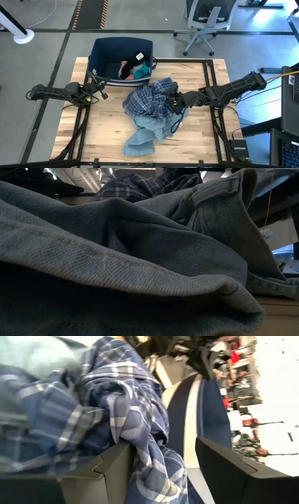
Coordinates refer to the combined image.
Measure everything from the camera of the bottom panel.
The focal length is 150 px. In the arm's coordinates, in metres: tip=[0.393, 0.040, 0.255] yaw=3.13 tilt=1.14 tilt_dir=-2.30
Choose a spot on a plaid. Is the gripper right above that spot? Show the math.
Plaid: pixel (139, 429)
Where the gripper would land: (123, 452)
Offset right in the picture ≈ -0.028 m (as if seen from straight overhead; perspective puts the point's pixel right of the landing spot)
Offset up in the picture ≈ 0.004 m
Picture right, in the arm's axes = (cos(yaw), sin(yaw)) = (cos(3.13), sin(3.13)) = (-1.000, 0.012)
Picture up, in the arm's axes = (-sin(yaw), cos(yaw)) = (-0.012, -1.000)
Move = offset right × picture right + offset up × picture up = -0.028 × (-1.000, 0.012) + 0.004 × (-0.012, -1.000) = (0.028, -0.004) m
New position = tip + move = (0.393, 0.040) + (0.028, -0.004) = (0.421, 0.036) m
Length of the move = √(0.028² + (-0.004)²) = 0.028 m
Lined up (within 0.02 m)? 0.028 ≥ 0.02, so no
